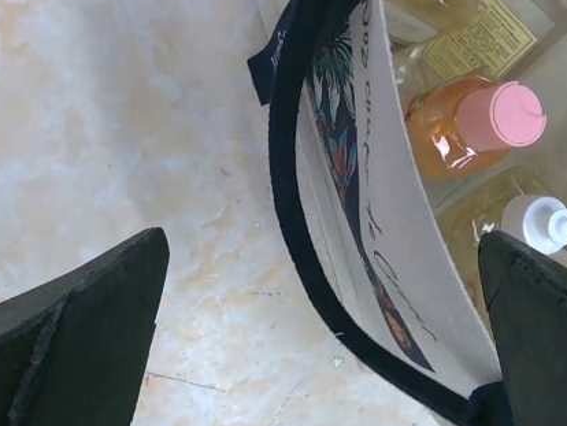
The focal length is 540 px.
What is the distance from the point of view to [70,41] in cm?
38.5

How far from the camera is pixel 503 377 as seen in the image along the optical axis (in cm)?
12.9

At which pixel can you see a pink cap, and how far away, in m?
(508, 115), 0.233 m

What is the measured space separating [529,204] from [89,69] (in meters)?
0.309

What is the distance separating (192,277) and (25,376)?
32.9 centimetres

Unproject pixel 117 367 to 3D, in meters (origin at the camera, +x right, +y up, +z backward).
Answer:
(-0.036, -0.033, -0.121)

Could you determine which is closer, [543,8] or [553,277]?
[553,277]

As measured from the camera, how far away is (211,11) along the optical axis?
403 millimetres

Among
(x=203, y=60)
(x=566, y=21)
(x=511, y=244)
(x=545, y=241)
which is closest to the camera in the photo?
(x=511, y=244)

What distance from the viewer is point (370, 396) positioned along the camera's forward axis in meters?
0.446

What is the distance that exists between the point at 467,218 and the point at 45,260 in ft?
0.949

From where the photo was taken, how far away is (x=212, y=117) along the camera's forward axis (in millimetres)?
408

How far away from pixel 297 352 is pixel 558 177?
23.5 centimetres

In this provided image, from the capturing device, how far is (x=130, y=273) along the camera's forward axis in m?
0.127

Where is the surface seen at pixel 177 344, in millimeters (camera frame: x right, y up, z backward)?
(-79, -98, -413)

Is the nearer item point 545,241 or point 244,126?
point 545,241

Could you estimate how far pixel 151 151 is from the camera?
40.1cm

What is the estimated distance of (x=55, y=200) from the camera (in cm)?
39.0
